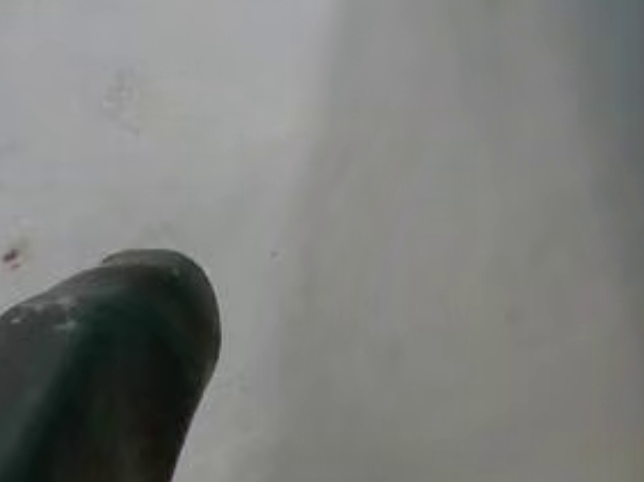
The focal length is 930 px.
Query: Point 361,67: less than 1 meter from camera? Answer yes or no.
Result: yes
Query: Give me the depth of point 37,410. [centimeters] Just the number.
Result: 7
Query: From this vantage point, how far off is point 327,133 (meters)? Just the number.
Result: 0.61
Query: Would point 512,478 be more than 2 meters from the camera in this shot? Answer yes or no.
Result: no
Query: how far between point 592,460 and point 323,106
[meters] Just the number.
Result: 0.44
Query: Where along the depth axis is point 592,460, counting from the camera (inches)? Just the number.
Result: 33
